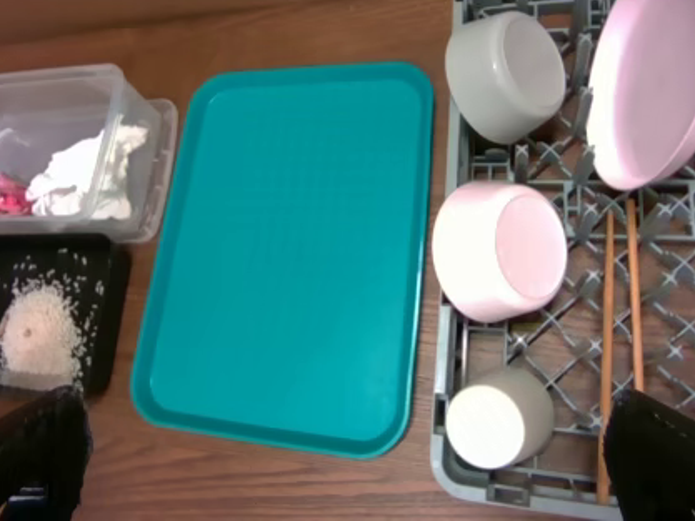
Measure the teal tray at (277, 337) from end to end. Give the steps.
Physical span ≈ 41.3 cm
Edge pixels: (267, 442), (300, 69)
Span in the image = sqrt((300 - 267)^2 + (442 - 69)^2) = 374 px
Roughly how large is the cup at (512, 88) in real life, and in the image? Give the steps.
Physical span ≈ 10.3 cm
Edge pixels: (478, 20), (533, 128)
Span in the image = sqrt((533 - 478)^2 + (128 - 20)^2) = 121 px
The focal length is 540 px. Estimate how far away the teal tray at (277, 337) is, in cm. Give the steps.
Distance from the camera = focal length * physical span / span in the image = 540 * 41.3 / 374 = 59.6 cm
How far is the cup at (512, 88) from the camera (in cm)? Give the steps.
Distance from the camera = focal length * physical span / span in the image = 540 * 10.3 / 121 = 46.0 cm
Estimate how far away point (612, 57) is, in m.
0.474
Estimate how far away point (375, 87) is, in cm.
61.6
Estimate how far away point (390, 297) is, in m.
0.537
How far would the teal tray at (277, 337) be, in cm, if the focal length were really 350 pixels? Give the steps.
Distance from the camera = focal length * physical span / span in the image = 350 * 41.3 / 374 = 38.6 cm
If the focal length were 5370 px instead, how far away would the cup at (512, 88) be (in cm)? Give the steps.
Distance from the camera = focal length * physical span / span in the image = 5370 * 10.3 / 121 = 457.1 cm
